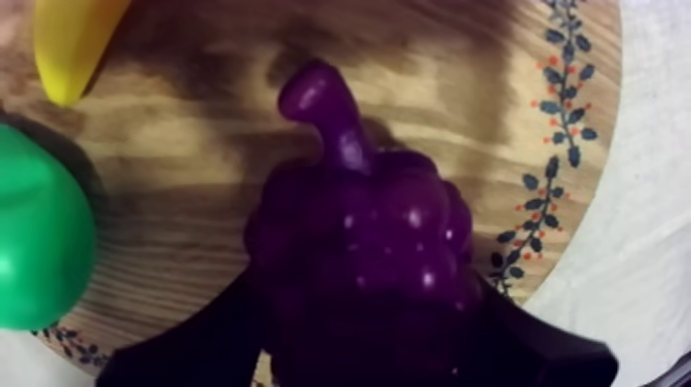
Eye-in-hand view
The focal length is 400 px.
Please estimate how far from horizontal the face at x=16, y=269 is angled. Roughly 38 deg.
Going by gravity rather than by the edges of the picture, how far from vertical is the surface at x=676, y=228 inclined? Roughly 90 deg.
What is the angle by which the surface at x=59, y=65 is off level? Roughly 28 deg.
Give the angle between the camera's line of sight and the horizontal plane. Roughly 66 deg.
